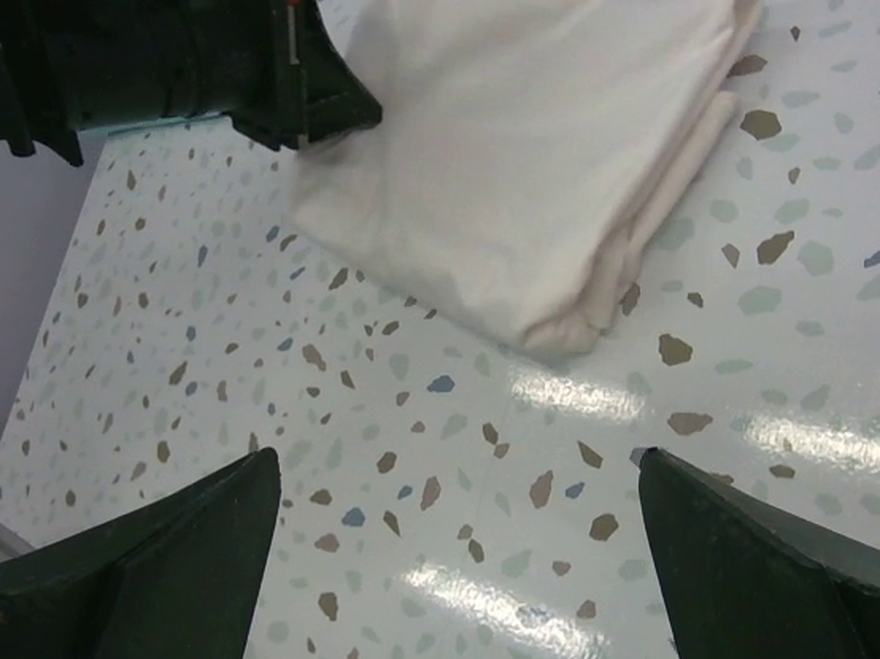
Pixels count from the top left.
Question: How much more must the gripper move forward for its fingers to be level with the cream cloth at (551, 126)?
a) 27.5 cm
b) 17.7 cm
c) 11.4 cm
Answer: a

Question: L/R offset to the cream cloth from the tips?
a) 5.3 cm left
b) 5.3 cm right
Answer: b

